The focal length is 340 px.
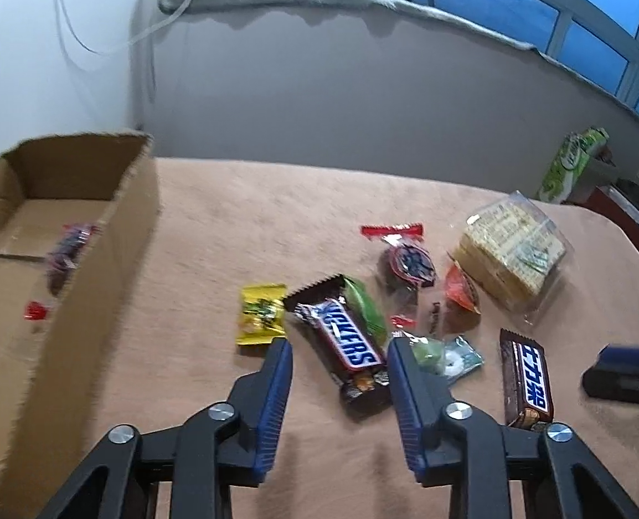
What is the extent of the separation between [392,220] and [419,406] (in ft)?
0.744

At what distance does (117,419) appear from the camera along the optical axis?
138mm

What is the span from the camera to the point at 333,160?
77.9cm

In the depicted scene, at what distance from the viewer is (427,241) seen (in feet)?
0.914

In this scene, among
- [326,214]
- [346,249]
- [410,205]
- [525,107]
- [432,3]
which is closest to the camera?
[346,249]

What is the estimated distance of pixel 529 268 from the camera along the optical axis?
22.7cm

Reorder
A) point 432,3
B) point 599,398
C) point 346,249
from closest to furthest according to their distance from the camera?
point 599,398, point 346,249, point 432,3

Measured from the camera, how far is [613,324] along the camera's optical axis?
235mm

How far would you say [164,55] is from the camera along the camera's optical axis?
56.2 cm

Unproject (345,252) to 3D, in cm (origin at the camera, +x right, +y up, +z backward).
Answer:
(1.9, 0.5, -25.4)

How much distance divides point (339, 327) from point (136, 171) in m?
0.156

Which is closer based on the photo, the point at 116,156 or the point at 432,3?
the point at 116,156

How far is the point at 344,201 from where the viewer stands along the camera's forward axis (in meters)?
0.299

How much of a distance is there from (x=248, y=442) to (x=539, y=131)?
3.212ft

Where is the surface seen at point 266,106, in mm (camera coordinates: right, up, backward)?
(-118, 327, -674)

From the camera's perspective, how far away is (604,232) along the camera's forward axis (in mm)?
359

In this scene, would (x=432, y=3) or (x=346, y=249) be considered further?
(x=432, y=3)

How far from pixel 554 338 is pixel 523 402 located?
0.097 m

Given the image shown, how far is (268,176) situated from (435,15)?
1.842ft

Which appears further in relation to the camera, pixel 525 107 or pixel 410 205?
pixel 525 107

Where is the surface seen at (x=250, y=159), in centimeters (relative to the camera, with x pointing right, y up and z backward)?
(-16.4, 23.2, -76.1)

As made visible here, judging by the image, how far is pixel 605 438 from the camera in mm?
151

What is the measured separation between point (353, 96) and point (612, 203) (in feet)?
2.302
